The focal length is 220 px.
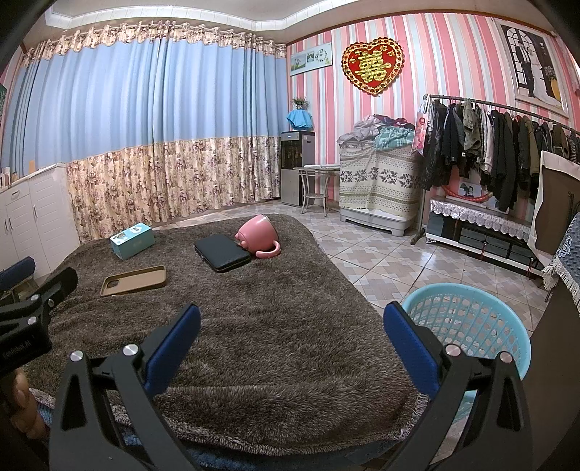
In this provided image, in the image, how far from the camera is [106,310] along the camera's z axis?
10.51 inches

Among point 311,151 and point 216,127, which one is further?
point 311,151

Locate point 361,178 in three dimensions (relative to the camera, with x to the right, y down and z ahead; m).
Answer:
(0.676, -0.572, 1.999)

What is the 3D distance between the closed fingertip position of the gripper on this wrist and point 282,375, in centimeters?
13.4

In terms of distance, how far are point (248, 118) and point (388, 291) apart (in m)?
2.597

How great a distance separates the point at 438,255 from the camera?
1.511 metres

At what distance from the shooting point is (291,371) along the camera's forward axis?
0.694 ft

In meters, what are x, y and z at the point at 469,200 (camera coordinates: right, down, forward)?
(1.659, -0.353, 1.555)

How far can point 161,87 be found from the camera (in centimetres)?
172.7

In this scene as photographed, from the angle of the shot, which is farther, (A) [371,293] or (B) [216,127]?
(B) [216,127]

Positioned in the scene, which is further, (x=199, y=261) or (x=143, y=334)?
(x=199, y=261)

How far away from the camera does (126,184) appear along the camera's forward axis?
1.846m

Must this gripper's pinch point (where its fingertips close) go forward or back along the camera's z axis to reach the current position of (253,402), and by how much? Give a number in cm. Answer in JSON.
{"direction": "forward", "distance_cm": 3.1}

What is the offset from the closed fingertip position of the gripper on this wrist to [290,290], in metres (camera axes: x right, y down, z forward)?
(-0.002, 0.046, 0.220)

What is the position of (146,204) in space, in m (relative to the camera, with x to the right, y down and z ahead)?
(-1.590, -0.368, 2.077)

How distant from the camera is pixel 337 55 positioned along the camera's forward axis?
2.112 meters

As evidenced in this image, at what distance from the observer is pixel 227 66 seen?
2.137 m

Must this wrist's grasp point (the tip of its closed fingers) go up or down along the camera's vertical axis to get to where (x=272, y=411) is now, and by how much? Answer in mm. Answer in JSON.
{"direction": "down", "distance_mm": 119}

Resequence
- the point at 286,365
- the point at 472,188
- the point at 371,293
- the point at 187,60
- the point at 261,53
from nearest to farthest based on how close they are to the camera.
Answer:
the point at 286,365 < the point at 371,293 < the point at 472,188 < the point at 187,60 < the point at 261,53

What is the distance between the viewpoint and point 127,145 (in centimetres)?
172.3

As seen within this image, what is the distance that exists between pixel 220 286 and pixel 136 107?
97.43 inches

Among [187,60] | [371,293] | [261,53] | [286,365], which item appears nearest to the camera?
[286,365]

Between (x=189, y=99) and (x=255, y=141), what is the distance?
3.476 feet

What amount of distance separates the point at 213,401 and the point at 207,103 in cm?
283.6

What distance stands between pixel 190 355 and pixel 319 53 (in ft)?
11.106

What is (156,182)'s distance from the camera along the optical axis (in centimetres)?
209.2

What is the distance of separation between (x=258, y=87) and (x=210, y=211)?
180.1cm
